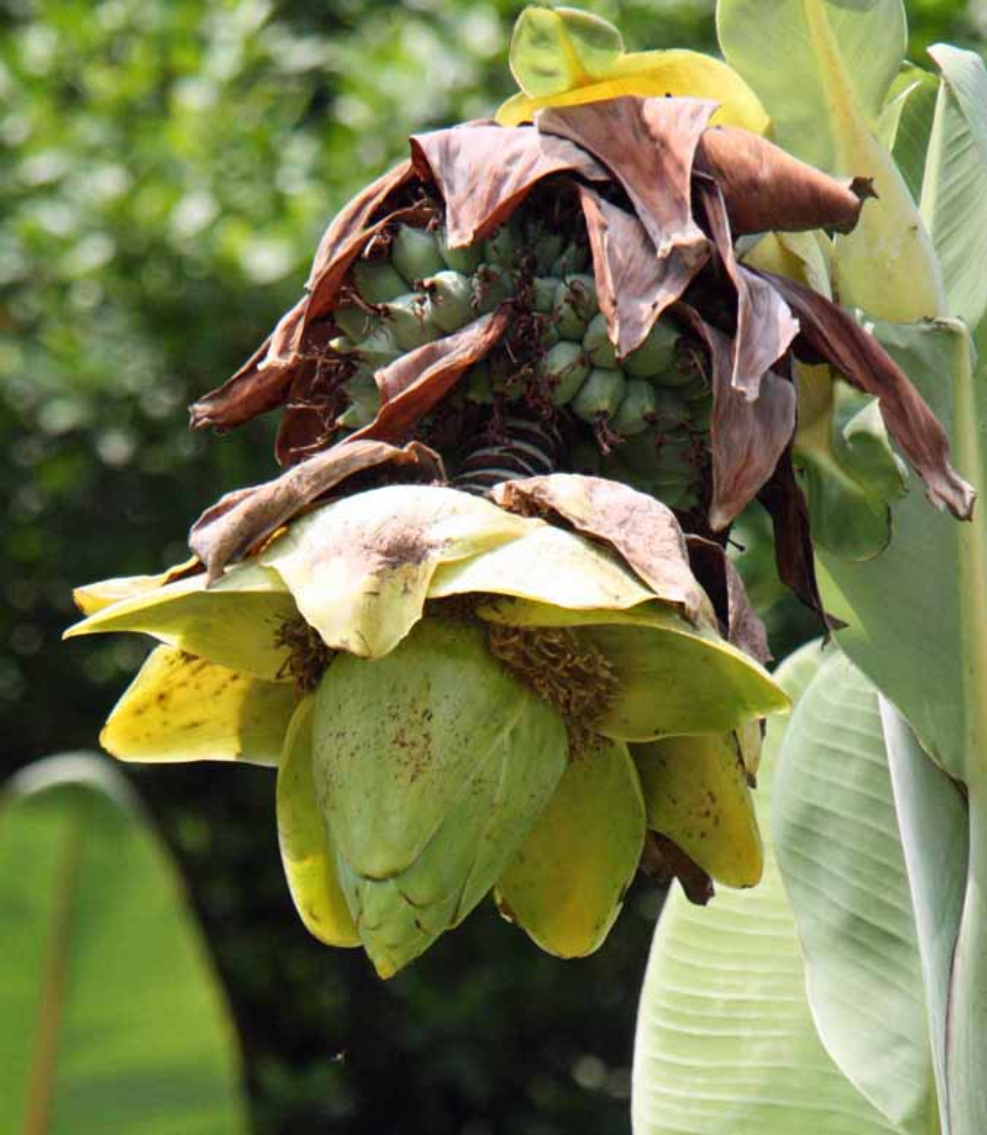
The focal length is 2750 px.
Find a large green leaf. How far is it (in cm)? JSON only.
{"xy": [738, 1011], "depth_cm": 140.0}
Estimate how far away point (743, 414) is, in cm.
98.8
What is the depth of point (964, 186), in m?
1.221
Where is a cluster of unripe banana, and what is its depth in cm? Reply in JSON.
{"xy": [552, 354], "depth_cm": 103.6}
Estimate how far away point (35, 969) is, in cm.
76.2
